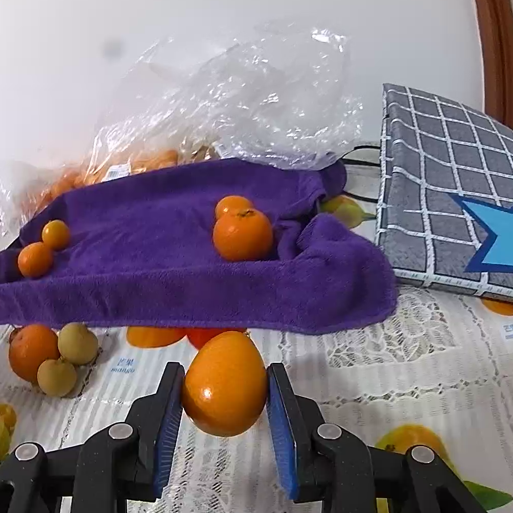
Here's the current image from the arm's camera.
[INFO] Euclidean distance the pointed orange located at 225,383 to the worktop located at 449,394: 11.8 centimeters
[INFO] nearer the camera, the purple towel located at 168,271 or the worktop located at 449,394: the worktop
[INFO] the pointed orange located at 225,383 aperture needed: 3.0 centimeters
[INFO] the pointed orange located at 225,383 distance from viewpoint: 10.1 centimeters
